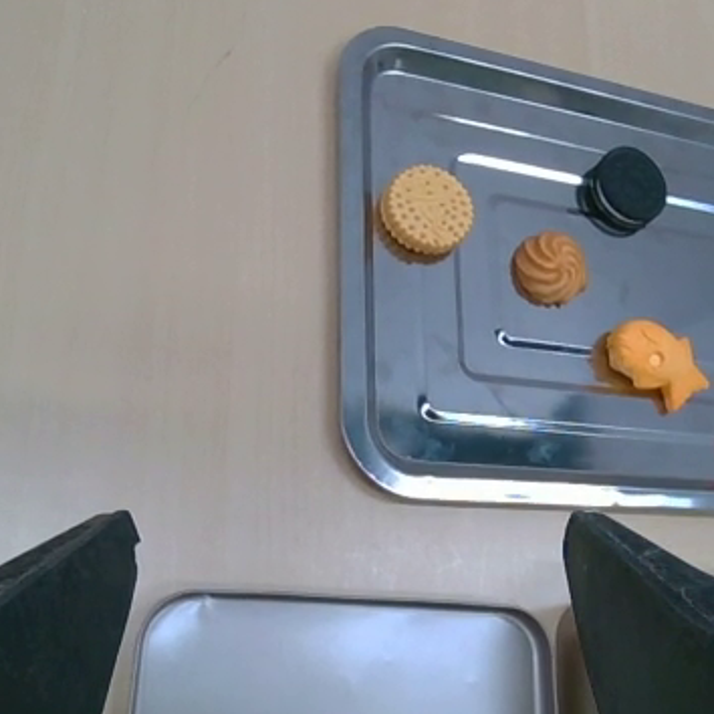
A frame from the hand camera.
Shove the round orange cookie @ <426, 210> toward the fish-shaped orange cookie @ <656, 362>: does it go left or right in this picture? right
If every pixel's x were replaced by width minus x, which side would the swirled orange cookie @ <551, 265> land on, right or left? left
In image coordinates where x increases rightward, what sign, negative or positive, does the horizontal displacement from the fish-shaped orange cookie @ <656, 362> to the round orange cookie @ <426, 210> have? negative
